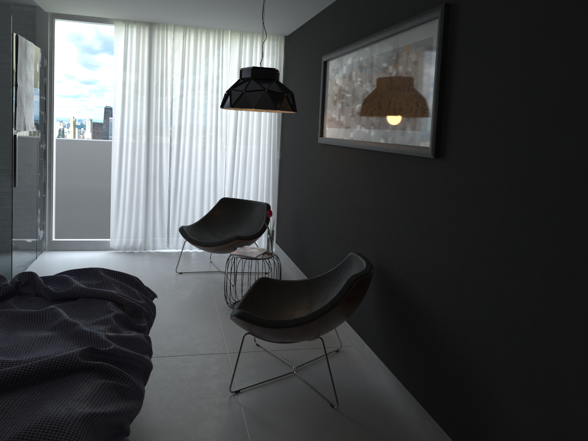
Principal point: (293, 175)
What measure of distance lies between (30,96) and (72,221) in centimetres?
152

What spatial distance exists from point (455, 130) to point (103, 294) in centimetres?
181

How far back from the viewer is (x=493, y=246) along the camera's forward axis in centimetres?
201

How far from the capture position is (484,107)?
6.87ft

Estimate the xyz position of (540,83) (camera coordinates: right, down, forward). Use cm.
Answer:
(87, -32, 179)

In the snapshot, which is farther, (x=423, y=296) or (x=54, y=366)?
(x=423, y=296)

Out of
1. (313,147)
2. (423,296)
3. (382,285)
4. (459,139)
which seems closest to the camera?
(459,139)

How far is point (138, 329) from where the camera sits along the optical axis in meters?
2.36

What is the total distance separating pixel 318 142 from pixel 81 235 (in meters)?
3.00

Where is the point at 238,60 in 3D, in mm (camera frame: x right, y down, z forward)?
(-618, -1278, 5653)

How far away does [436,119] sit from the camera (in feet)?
7.90

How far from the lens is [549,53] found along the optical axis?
174cm

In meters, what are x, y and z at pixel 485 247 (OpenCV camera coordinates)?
(0.78, 0.30, 2.06)

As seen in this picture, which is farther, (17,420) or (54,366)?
(54,366)

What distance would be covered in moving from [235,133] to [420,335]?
362 cm

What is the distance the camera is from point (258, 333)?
2.71 metres

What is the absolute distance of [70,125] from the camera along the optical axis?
5440 millimetres

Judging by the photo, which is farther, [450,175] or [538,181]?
[450,175]

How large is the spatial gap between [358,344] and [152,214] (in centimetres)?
310

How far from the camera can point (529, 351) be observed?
180 centimetres

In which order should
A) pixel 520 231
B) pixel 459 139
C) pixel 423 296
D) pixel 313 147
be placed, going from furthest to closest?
pixel 313 147, pixel 423 296, pixel 459 139, pixel 520 231

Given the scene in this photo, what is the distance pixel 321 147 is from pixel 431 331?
2.15 m

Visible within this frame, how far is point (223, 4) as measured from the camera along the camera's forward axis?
4.40 metres
